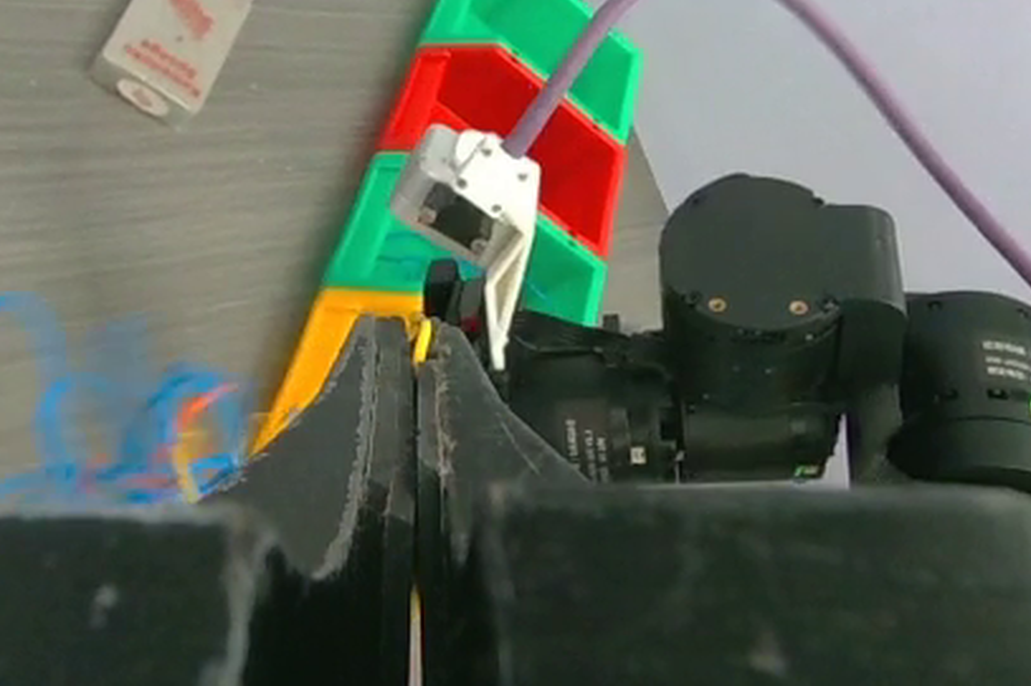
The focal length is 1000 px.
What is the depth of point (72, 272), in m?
0.559
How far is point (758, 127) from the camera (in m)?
0.928
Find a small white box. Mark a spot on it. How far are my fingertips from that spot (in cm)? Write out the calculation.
Where the fingertips would meet: pixel (410, 337), depth ≈ 14.9 cm
Small white box: pixel (163, 56), depth ≈ 62.3 cm
Forward = object depth - fingertip depth = 62.3 - 14.9 = 47.4 cm
Right of the fingertips ≈ -16.6 cm
Down from the fingertips ≈ -11.8 cm
Total distance = √(forward² + right² + down²) = √(47.4² + (-16.6)² + (-11.8)²) = 51.6 cm
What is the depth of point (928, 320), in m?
0.334
